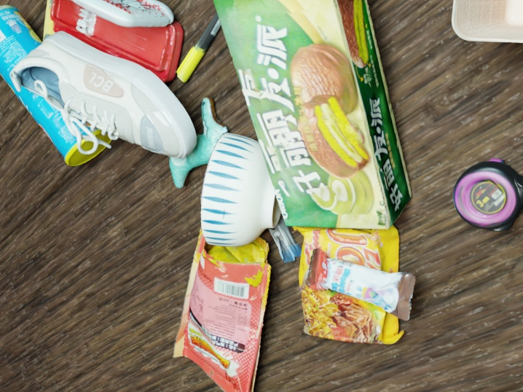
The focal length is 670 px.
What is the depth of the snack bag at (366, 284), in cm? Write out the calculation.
Edge pixels: (309, 266), (411, 298)
Real span ≈ 10.0 cm
Span in pixels = √((411 - 309)² + (298 - 266)²) = 107 px
Depth = focal length × real span / span in pixels = 670 × 10.0 / 107 = 62.6 cm
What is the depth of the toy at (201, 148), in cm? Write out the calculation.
Edge pixels: (215, 115), (174, 185)
Real span ≈ 9.2 cm
Span in pixels = √((215 - 174)² + (185 - 115)²) = 81 px
Depth = focal length × real span / span in pixels = 670 × 9.2 / 81 = 76.1 cm
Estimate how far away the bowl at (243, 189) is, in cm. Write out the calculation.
Edge pixels: (234, 133), (234, 246)
Real span ≈ 11.5 cm
Span in pixels = 246 - 133 = 113 px
Depth = focal length × real span / span in pixels = 670 × 11.5 / 113 = 68.2 cm
